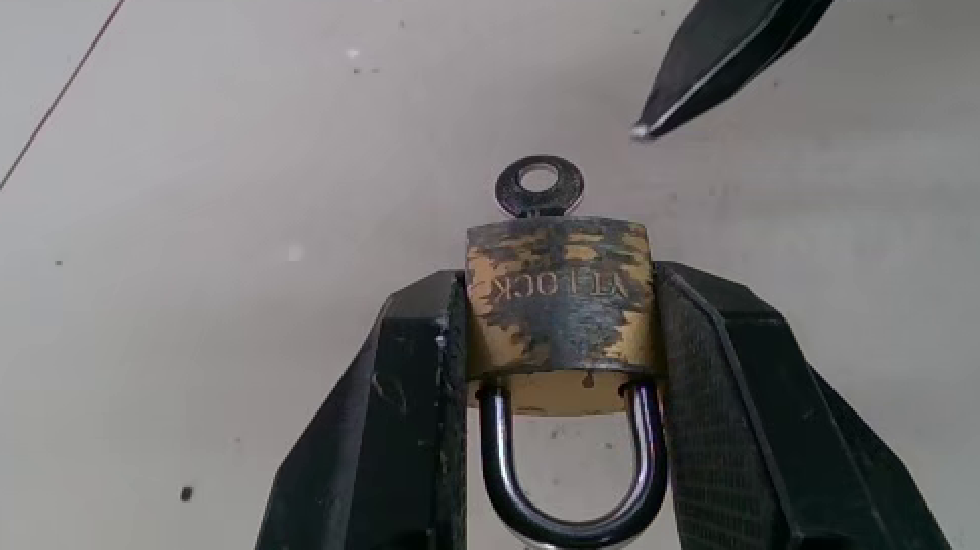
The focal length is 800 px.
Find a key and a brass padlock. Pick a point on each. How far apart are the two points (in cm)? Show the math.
Key: at (536, 185), depth ≈ 11.7 cm
Brass padlock: at (558, 302), depth ≈ 9.1 cm
Gap in the image plane ≈ 1.5 cm
Depth gap = 11.7 − 9.1 = 2.6 cm
Straight-line distance = √(gap in the image plane² + depth gap²) = √(1.5² + 2.6²) = 3.0 cm
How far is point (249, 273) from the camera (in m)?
0.21
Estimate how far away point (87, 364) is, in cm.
19.6
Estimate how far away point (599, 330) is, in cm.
9.0
